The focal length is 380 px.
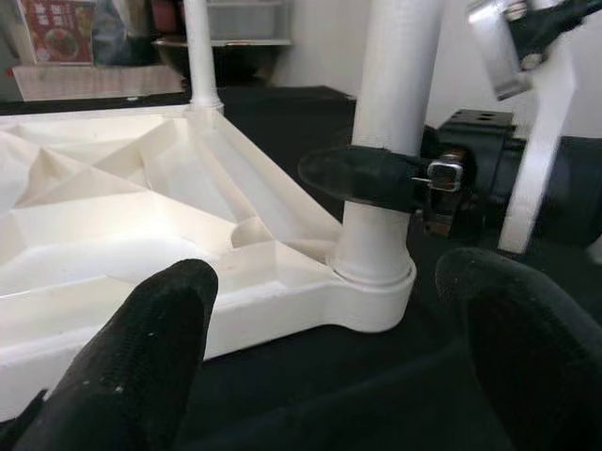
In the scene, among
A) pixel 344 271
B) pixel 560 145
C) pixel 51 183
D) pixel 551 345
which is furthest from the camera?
pixel 51 183

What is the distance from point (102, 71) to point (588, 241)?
4.735ft

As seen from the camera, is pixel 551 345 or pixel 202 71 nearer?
pixel 551 345

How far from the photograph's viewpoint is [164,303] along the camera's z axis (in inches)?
2.90

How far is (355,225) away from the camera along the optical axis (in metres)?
0.24

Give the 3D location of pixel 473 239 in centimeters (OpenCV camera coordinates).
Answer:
(8.2, 0.7, 18.8)

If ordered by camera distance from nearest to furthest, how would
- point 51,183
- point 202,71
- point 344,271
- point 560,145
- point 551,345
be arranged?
point 551,345
point 560,145
point 344,271
point 51,183
point 202,71

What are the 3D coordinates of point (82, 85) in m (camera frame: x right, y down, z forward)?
(-0.731, -0.459, 1.256)

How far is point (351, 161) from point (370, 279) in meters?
0.09

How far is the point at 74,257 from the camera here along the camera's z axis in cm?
29.4

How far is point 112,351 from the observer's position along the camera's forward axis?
0.06 meters

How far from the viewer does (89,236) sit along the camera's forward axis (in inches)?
12.31

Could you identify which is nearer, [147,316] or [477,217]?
[147,316]

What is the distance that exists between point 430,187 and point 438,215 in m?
0.01

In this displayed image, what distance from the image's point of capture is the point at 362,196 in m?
0.20

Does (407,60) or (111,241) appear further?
(111,241)

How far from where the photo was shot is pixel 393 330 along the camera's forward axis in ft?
0.87

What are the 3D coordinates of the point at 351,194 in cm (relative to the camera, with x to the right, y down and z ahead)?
(2.4, -1.6, 19.8)

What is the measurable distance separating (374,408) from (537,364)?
6.89 inches

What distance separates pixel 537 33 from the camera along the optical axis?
5.56 inches

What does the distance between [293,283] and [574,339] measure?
0.666 feet

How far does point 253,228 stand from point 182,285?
22.3 centimetres

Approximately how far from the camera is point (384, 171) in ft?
0.60
